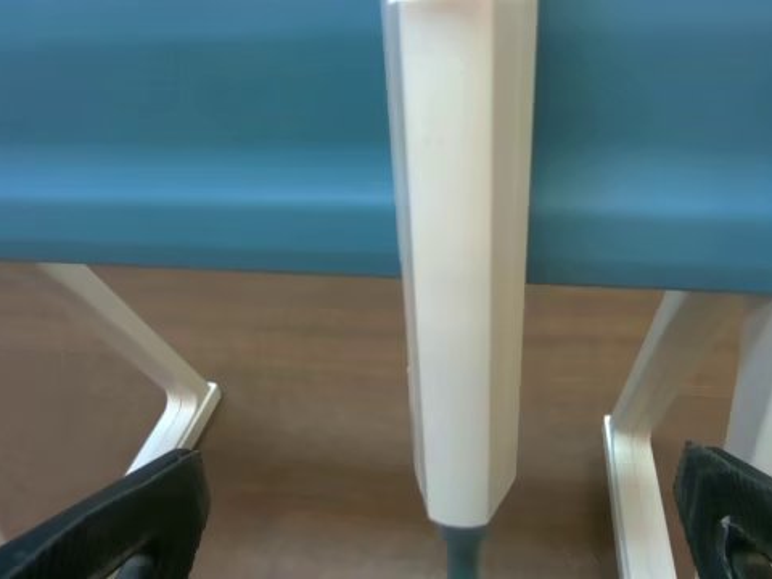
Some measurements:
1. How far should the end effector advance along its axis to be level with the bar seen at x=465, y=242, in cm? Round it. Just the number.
3
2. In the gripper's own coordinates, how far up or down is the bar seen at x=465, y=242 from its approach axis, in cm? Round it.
up 4
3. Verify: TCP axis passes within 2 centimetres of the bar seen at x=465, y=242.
no
